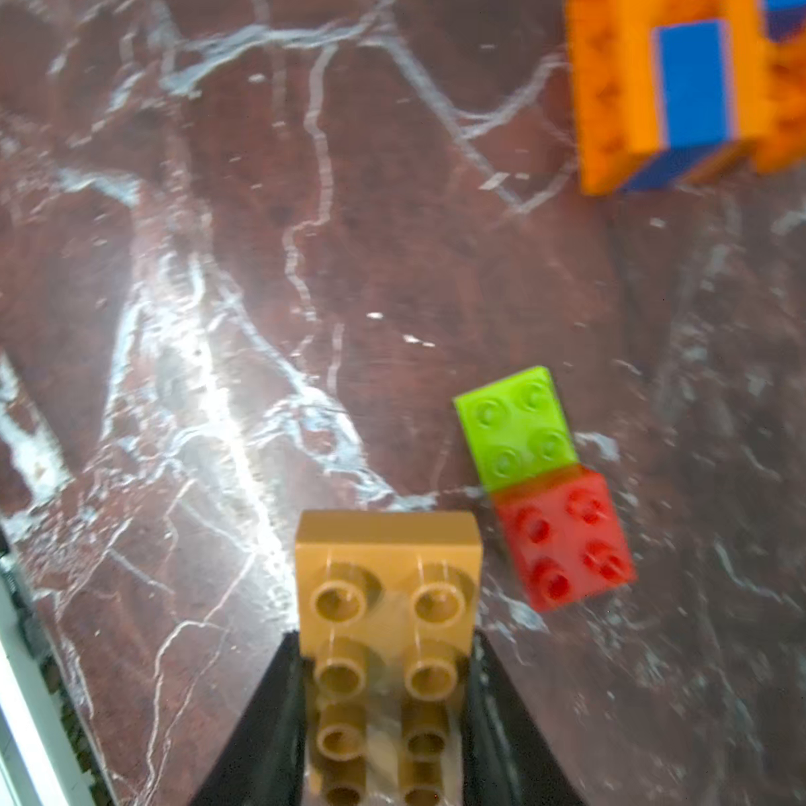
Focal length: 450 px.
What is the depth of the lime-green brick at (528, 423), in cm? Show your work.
Actual size ≈ 3.3 cm
Edges: (469, 445), (562, 412)
Apparent size = √((562 - 469)² + (445 - 412)²) = 99 px
Distance = focal length · actual size / apparent size = 450 · 3.3 / 99 = 15.0 cm
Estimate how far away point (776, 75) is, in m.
0.14
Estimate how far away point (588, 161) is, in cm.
15.5
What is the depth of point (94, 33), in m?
0.17
